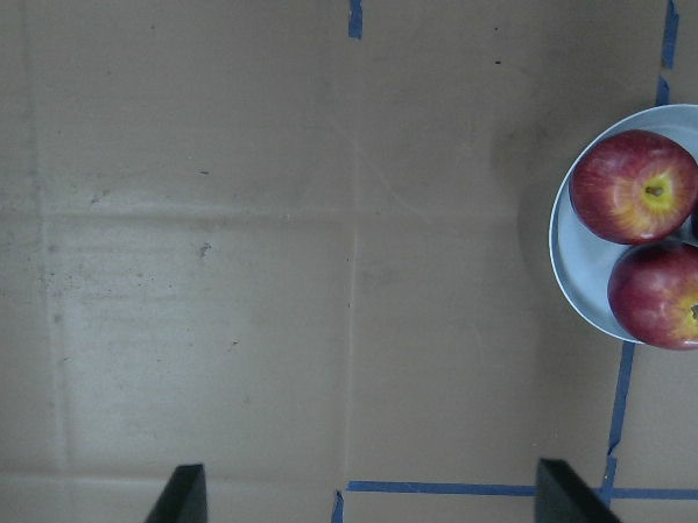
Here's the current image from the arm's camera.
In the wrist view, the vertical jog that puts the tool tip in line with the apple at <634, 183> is 0.10 metres up.
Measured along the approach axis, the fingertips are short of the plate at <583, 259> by 0.28 metres.
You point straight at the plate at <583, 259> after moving 0.19 metres right and 0.05 metres up.
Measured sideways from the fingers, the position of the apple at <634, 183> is 0.19 metres right.
